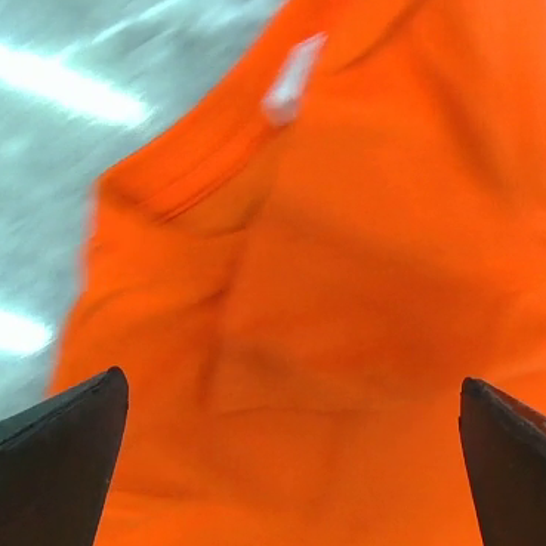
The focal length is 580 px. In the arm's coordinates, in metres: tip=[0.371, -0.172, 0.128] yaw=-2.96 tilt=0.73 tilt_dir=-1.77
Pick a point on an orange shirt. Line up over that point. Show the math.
Orange shirt: at (407, 301)
Going straight down, the gripper lands at: (224, 309)
Error right in the image ≈ 0.085 m
Error up in the image ≈ 0.000 m
Image right, in the arm's axes = (cos(yaw), sin(yaw)) = (cos(-2.96), sin(-2.96)) = (-0.984, -0.181)
Image up, in the arm's axes = (-sin(yaw), cos(yaw)) = (0.181, -0.984)
Move = error right × image right + error up × image up = 0.085 × (-0.984, -0.181) + 0.000 × (0.181, -0.984) = (-0.084, -0.015) m
Target = tip + move = (0.371, -0.172) + (-0.084, -0.015) = (0.287, -0.187) m
Length of the move = √((-0.084)² + (-0.015)²) = 0.085 m
Lined up before the move (within 0.02 m)? 0.085 ≥ 0.02, so no
